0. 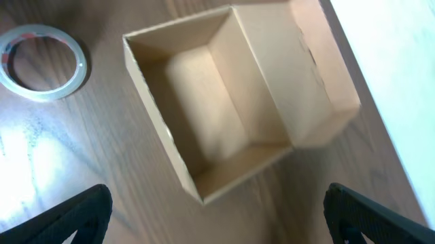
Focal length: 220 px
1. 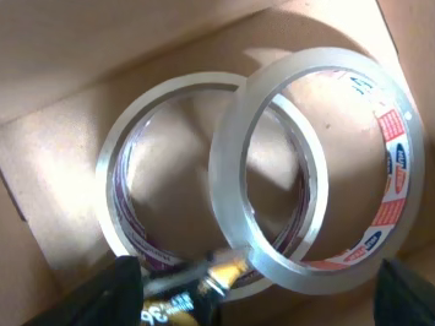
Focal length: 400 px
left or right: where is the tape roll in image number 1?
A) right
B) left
A
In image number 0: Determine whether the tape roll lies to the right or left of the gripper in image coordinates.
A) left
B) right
A
